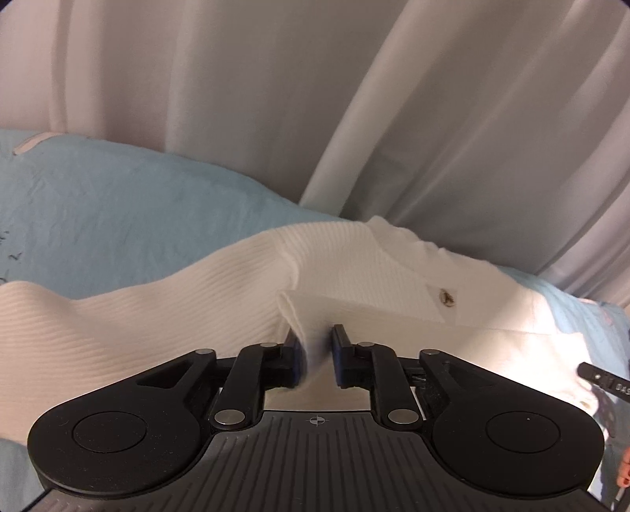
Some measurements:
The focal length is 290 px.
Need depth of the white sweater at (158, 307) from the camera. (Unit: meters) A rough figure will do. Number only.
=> 0.16
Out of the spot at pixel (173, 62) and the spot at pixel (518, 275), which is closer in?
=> spot at pixel (173, 62)
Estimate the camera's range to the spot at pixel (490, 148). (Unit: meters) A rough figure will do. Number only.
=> 0.29
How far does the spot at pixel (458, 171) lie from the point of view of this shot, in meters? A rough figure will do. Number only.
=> 0.32
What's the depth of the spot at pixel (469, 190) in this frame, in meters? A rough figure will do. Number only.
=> 0.35
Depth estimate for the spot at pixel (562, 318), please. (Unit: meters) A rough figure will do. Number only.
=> 0.29
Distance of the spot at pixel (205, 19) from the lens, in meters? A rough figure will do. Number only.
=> 0.21
